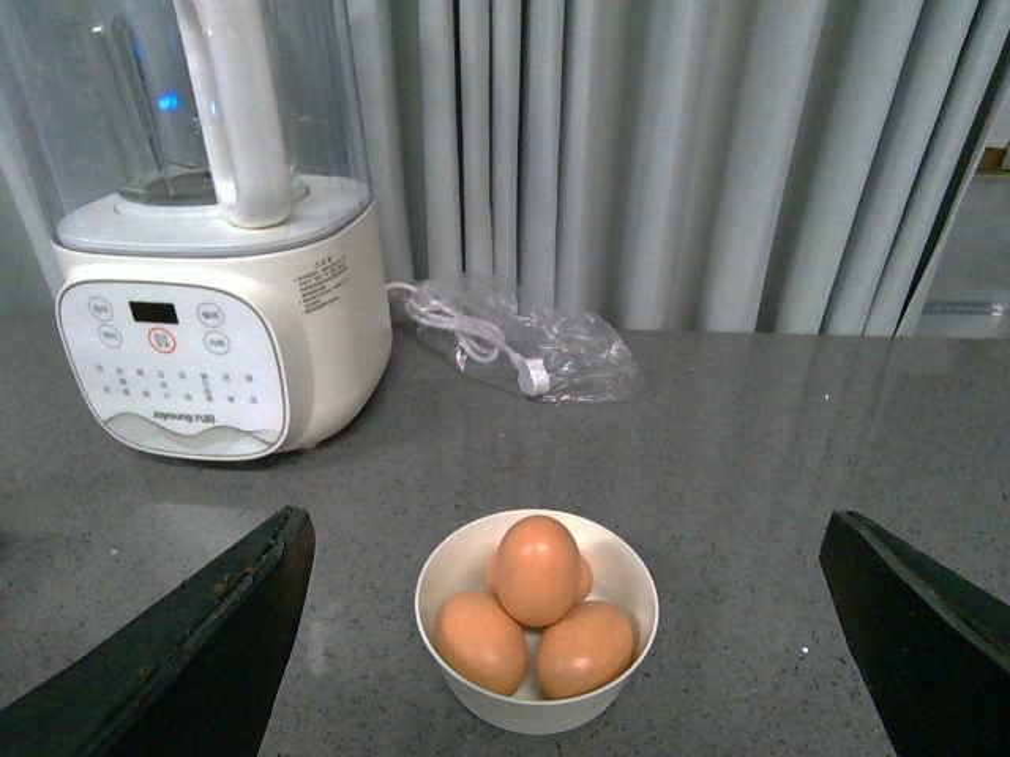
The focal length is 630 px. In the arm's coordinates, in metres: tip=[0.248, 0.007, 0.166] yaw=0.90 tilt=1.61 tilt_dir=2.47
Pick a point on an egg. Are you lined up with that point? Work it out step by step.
Egg: pixel (537, 570)
Where the gripper would land if lowered straight down: below the image
Offset right in the image ~ 0.001 m
Offset up in the image ~ 0.140 m
Image right, in the arm's axes = (cos(yaw), sin(yaw)) = (cos(0.90), sin(0.90)) = (0.622, 0.783)
Image up, in the arm's axes = (-sin(yaw), cos(yaw)) = (-0.783, 0.622)
Move = offset right * image right + offset up * image up = 0.001 * (0.622, 0.783) + 0.140 * (-0.783, 0.622) = (-0.109, 0.088) m
Target = tip + move = (0.248, 0.007) + (-0.109, 0.088) = (0.139, 0.095) m
Distance to move = sqrt((-0.109)**2 + 0.088**2) = 0.140 m
Lined up (within 0.02 m)? 0.140 >= 0.02, so no
